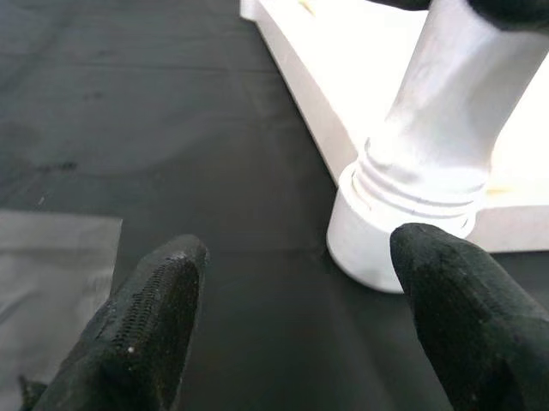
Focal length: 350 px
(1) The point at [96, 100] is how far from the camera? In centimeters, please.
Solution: Approx. 28.4 centimeters.
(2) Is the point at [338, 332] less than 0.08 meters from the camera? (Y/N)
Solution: N.
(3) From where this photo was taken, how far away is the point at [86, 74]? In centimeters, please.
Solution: Approx. 31.4 centimeters.
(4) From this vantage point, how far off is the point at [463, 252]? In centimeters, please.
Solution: Approx. 7.5 centimeters.
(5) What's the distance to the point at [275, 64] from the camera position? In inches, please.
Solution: Approx. 14.3 inches.
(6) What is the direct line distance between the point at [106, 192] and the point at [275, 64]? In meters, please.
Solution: Approx. 0.232 meters.
